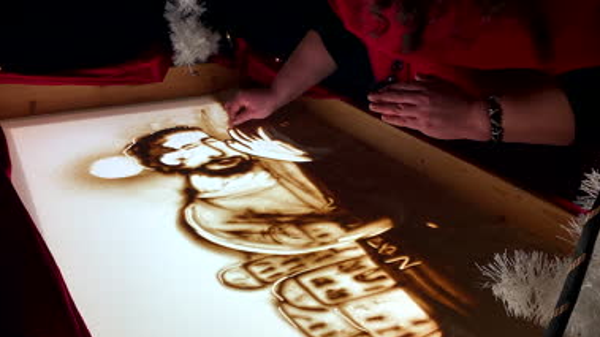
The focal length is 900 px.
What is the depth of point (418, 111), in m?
1.25
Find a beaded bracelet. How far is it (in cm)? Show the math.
Pixel: (494, 119)
Edge pixels: (493, 95), (497, 143)
Span in the image = sqrt((497 - 493)^2 + (143 - 95)^2) = 48 px
Actual span: about 6.5 cm
Depth = focal length * actual span / span in the image = 900 * 6.5 / 48 = 121.9 cm
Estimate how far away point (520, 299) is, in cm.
98.9
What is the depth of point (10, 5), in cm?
181.9
